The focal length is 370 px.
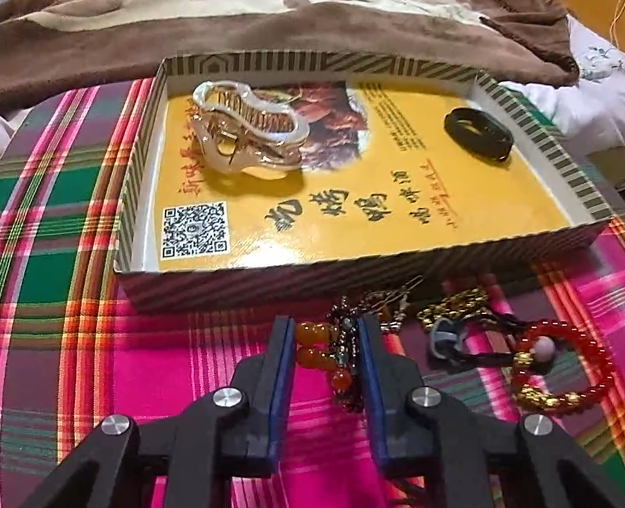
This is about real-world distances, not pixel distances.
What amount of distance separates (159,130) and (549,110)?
2.129 ft

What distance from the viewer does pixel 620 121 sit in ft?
2.023

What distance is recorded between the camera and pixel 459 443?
6.2cm

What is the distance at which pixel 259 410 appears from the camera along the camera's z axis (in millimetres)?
81

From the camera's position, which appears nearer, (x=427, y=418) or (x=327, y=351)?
(x=427, y=418)

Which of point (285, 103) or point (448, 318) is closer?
point (448, 318)

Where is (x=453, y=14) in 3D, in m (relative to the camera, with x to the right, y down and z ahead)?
(0.400, -0.685, 0.850)

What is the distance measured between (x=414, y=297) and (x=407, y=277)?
0.013 metres

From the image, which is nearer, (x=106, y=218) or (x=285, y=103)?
(x=106, y=218)

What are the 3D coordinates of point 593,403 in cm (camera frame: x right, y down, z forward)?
(16.3, 9.2, 15.9)

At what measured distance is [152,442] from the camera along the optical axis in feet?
0.232

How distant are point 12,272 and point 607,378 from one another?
0.363m

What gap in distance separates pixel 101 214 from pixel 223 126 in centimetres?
9.6

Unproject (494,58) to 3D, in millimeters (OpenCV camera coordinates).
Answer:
(382, -406, 635)

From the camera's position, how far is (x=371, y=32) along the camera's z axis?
607 millimetres

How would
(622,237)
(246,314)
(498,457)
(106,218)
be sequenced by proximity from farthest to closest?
(622,237) > (106,218) > (246,314) > (498,457)

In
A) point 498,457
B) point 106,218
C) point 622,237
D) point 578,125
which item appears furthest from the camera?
point 578,125

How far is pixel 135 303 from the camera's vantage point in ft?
0.539

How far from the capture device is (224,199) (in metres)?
0.222

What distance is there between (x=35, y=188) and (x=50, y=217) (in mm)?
40

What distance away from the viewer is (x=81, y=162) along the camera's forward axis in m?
0.233

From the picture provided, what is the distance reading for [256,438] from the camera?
0.074 meters

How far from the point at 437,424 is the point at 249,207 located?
0.175m
